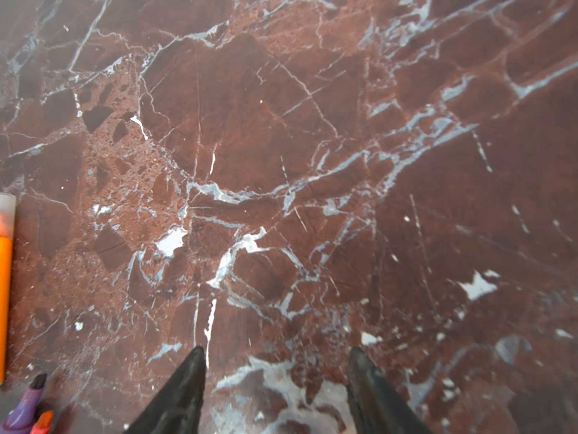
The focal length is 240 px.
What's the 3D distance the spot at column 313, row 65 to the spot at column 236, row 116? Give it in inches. 2.2
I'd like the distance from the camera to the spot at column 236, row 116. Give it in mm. 158
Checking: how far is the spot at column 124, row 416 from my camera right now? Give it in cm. 12.5
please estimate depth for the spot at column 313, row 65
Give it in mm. 155
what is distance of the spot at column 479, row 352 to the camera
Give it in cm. 10.3
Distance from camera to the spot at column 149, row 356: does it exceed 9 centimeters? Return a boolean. true
